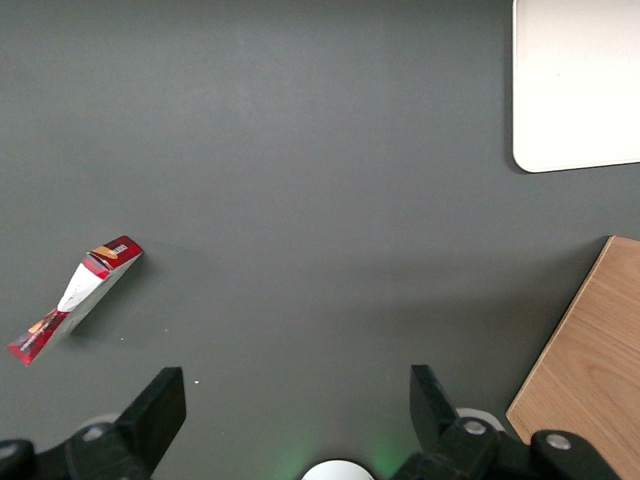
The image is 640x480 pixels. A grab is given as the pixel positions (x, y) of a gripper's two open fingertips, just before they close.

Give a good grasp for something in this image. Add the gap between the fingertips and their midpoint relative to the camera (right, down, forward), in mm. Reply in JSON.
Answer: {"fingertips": [[50, 300], [96, 308]], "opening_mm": 71, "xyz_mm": [-377, 90, 582]}

